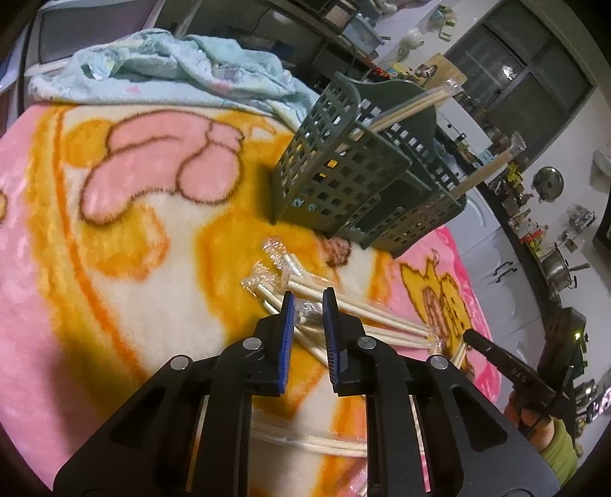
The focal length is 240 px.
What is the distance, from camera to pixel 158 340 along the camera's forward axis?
99 mm

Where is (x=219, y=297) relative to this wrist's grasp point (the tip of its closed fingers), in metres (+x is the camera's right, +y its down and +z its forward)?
(-0.052, -0.002, 0.004)

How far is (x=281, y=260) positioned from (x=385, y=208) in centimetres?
11.1

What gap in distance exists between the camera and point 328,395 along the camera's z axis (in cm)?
13.5

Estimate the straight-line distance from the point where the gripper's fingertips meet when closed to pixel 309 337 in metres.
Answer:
0.033

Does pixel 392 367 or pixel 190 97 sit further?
pixel 190 97

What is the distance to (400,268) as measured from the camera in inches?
10.84

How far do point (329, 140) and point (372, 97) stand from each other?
0.087 metres

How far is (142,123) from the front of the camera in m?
0.166

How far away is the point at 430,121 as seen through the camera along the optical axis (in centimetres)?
20.3

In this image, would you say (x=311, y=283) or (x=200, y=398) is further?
(x=311, y=283)

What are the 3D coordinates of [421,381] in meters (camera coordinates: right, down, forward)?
(0.039, 0.046, 0.062)

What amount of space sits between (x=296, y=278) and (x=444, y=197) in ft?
0.540

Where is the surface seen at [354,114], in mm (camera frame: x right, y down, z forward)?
(30, -78, 125)

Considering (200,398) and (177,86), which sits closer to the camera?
(200,398)

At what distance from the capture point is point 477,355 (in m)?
0.290

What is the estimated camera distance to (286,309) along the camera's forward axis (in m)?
0.102

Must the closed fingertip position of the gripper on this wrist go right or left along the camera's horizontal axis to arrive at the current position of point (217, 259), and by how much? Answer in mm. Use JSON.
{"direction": "left", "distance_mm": 57}

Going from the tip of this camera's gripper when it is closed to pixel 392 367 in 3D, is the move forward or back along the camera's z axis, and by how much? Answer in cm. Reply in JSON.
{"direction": "back", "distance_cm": 6.5}

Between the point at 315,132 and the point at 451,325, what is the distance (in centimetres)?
31.3

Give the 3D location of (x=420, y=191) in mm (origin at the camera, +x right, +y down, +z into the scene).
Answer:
(103, -46, 189)

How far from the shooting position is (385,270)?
25.2 cm

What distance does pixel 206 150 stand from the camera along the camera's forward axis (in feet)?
0.644

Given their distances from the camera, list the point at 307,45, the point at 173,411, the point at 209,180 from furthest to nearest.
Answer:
the point at 307,45
the point at 209,180
the point at 173,411

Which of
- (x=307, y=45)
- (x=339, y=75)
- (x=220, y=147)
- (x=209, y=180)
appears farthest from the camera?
(x=307, y=45)

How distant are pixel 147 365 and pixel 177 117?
23.3cm

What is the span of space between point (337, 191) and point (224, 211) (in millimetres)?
89
